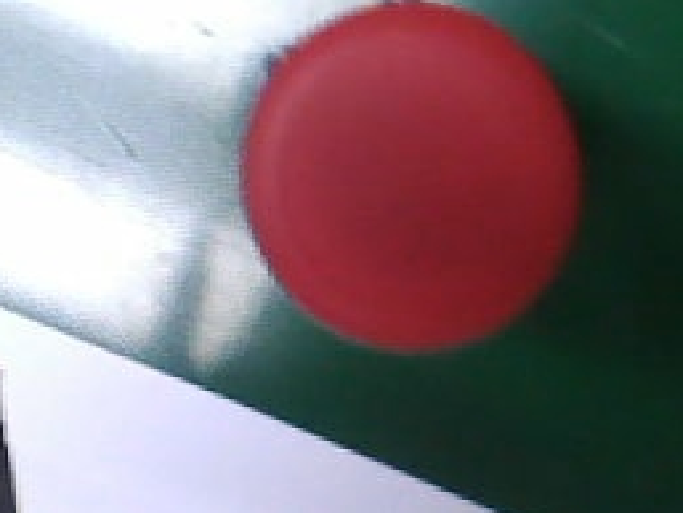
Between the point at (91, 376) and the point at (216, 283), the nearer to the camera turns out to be the point at (216, 283).
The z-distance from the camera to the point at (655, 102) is 21 centimetres.
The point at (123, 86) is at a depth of 22 centimetres.
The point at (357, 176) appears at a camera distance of 17 centimetres.
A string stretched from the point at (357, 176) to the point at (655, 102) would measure 7 centimetres.
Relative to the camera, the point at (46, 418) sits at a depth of 30 centimetres.
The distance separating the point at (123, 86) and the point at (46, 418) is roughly 11 centimetres.
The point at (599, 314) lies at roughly 22 centimetres from the camera.
